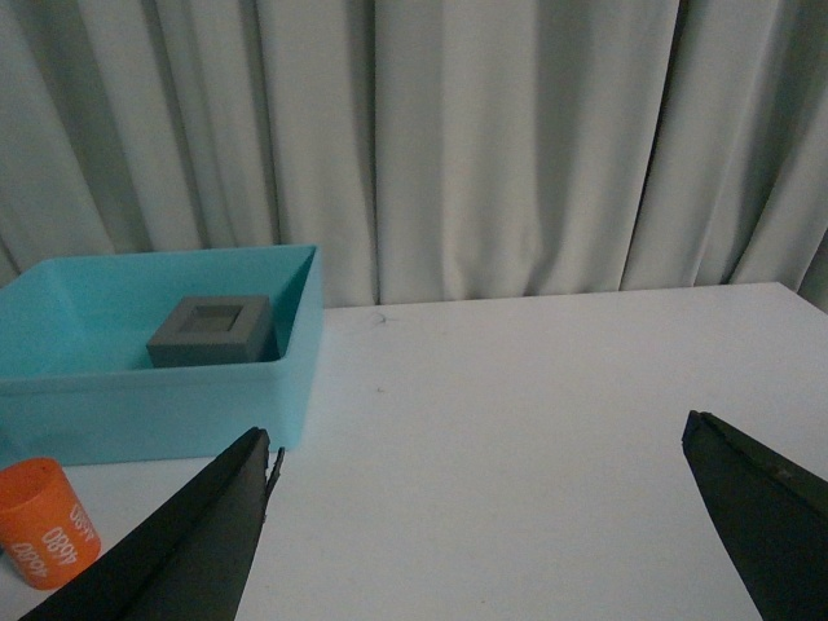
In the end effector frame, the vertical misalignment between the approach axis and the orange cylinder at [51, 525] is 8 in down.
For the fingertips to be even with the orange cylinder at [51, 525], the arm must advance 6 in.
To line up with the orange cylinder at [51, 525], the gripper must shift left.
